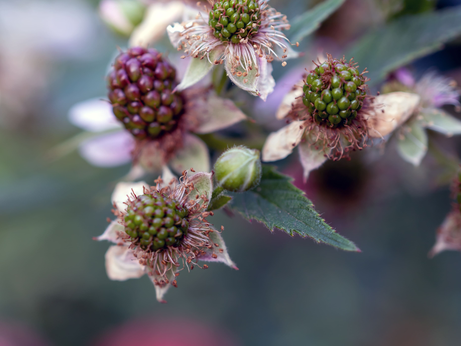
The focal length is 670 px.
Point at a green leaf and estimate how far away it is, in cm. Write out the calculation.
Location: (287, 209)
Opposite edges: (233, 193), (360, 250)
Size in pixels = √((360 − 233)² + (250 − 193)²) = 139 px
Physical size ≈ 2.1 cm
Depth = focal length × physical size ÷ size in pixels = 670 × 2.1 ÷ 139 = 10.1 cm
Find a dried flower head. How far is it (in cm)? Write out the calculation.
Location: (335, 115)
Opposite edges: (264, 142), (413, 93)
Size in pixels = √((413 − 264)² + (142 − 93)²) = 157 px
Physical size ≈ 2.4 cm
Depth = focal length × physical size ÷ size in pixels = 670 × 2.4 ÷ 157 = 10.2 cm
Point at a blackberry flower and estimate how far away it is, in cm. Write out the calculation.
Location: (150, 116)
Opposite edges: (69, 115), (246, 116)
Size in pixels = √((246 − 69)² + (116 − 115)²) = 177 px
Physical size ≈ 3.0 cm
Depth = focal length × physical size ÷ size in pixels = 670 × 3.0 ÷ 177 = 11.4 cm
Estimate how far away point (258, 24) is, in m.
0.106
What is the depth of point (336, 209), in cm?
16.6
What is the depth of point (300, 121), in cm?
10.5
